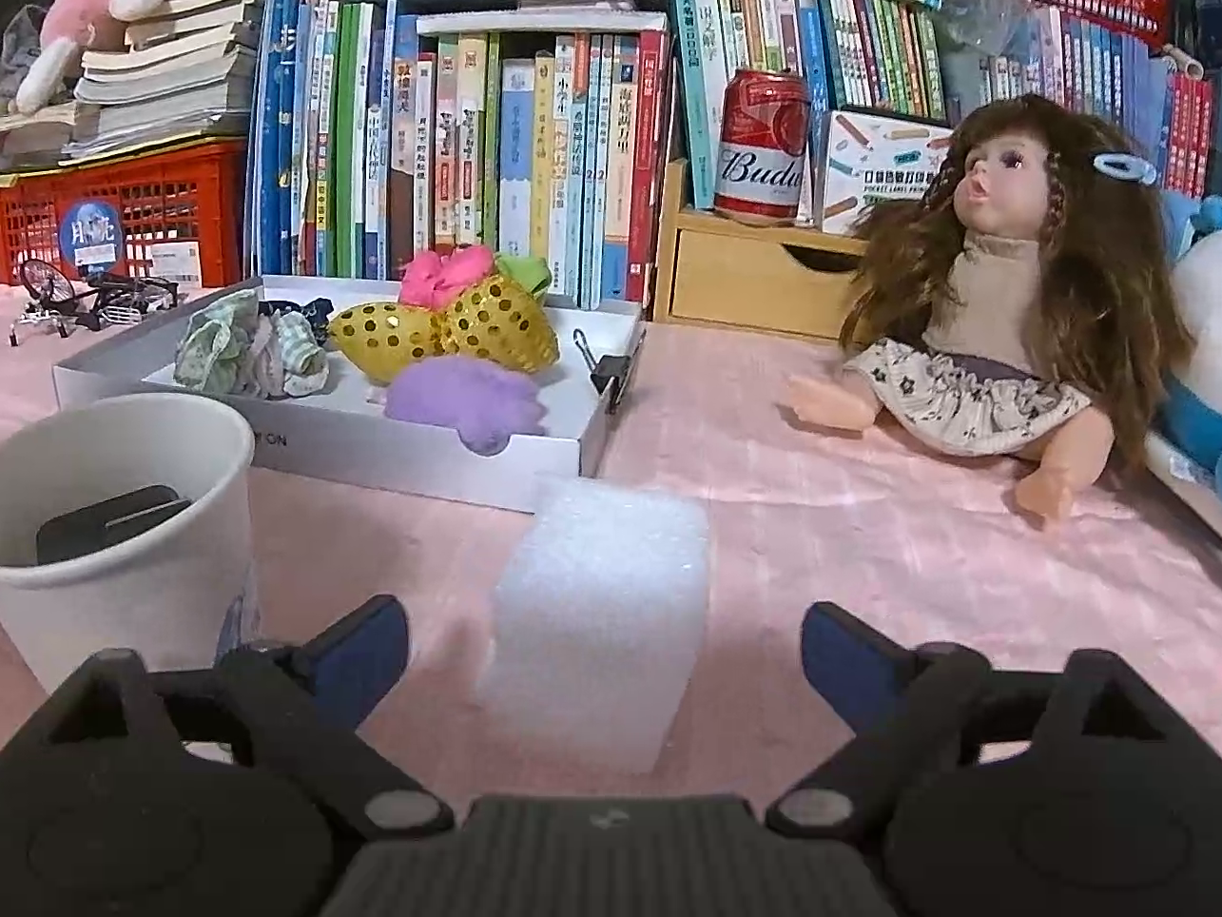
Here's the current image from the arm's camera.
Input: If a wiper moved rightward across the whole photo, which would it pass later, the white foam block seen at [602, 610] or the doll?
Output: The doll.
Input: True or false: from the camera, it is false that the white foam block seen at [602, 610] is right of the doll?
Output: True.
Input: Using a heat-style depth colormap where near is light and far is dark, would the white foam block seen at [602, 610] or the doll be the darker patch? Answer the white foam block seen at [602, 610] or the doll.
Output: The doll.
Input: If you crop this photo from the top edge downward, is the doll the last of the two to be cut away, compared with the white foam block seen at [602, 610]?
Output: No.
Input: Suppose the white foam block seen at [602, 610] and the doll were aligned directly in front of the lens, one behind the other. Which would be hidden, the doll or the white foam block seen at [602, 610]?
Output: The doll.
